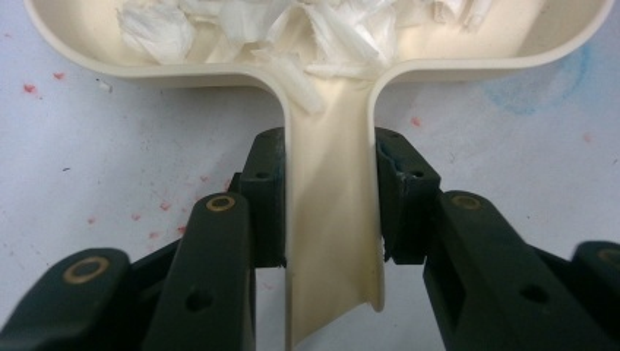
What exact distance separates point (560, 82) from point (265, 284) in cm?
14.4

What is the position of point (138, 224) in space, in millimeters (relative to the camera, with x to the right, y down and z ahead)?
(-68, 20, 125)

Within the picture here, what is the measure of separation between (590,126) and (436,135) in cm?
6.3

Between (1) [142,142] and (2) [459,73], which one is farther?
(1) [142,142]

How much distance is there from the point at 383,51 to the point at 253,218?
0.063 m

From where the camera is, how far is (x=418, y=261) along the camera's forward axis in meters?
0.076

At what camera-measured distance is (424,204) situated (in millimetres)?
69

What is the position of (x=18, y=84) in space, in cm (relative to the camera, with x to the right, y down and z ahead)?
(-11.0, -3.4, 11.9)

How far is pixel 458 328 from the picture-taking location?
5.9cm

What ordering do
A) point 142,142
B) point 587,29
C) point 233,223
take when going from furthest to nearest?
point 142,142 > point 587,29 > point 233,223

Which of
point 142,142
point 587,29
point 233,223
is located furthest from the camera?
point 142,142

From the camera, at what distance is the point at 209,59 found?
3.82 inches

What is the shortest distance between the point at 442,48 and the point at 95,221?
0.145m

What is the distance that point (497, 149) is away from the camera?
12.7 cm

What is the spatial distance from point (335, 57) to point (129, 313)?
0.263ft

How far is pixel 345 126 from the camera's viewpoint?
9.6 centimetres

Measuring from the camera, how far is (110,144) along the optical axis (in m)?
0.122

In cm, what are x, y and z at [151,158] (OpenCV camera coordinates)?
(-6.1, -0.6, 12.3)

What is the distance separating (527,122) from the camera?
12.6 centimetres

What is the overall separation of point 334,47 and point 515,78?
8.1cm

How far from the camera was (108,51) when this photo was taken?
9.6 centimetres

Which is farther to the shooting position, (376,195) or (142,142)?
(142,142)

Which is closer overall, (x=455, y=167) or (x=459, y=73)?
(x=459, y=73)
